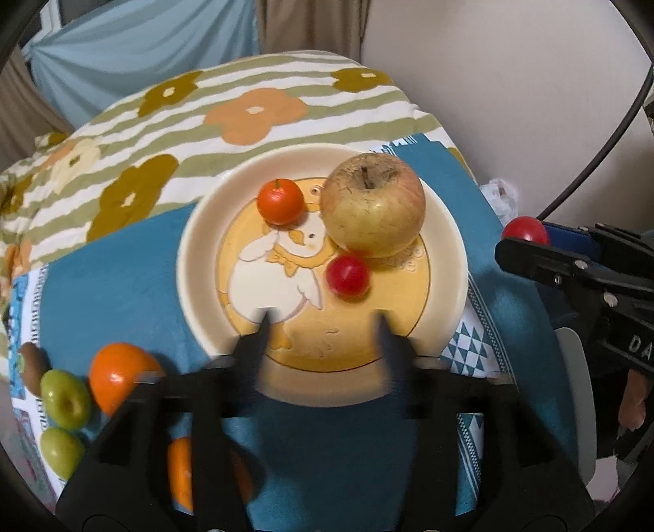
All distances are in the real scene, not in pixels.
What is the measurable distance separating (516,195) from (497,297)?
611 mm

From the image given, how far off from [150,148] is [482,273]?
766mm

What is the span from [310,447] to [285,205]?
0.169 meters

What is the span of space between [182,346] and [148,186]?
0.488 metres

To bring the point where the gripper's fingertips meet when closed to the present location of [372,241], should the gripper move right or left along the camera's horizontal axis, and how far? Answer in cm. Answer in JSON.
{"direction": "right", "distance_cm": 2.8}

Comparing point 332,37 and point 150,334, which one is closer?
point 150,334

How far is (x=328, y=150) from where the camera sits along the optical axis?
209 mm

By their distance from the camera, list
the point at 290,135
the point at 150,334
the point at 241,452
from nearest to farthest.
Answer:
the point at 241,452 < the point at 150,334 < the point at 290,135

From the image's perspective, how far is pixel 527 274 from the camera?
9.1 cm

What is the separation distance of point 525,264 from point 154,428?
0.523 feet

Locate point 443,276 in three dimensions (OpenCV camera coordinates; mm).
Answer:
(85, 18, 166)

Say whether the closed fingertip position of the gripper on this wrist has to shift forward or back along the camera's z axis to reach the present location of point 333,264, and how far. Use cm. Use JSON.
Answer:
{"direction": "forward", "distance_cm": 2.7}

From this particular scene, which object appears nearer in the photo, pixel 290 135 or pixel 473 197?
pixel 473 197

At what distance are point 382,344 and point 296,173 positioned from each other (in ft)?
0.553

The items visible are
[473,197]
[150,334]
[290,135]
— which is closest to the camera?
[150,334]

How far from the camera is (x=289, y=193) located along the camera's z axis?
180 millimetres

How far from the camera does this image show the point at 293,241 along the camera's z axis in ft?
0.630

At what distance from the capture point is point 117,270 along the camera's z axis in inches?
7.03

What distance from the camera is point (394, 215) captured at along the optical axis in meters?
0.137

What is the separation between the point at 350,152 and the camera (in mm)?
207

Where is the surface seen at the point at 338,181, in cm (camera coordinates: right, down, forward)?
(0.8, -4.2, 15.0)

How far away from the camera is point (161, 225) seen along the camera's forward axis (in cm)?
20.7

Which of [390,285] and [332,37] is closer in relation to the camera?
[390,285]

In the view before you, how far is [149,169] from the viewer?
19.21 inches

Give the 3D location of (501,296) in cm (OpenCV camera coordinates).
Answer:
(15.3, 4.0, 17.6)

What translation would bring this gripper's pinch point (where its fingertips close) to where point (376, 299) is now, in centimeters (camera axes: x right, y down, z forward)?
(3.6, 0.0, 4.1)

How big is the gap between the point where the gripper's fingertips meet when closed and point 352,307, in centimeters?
4.3
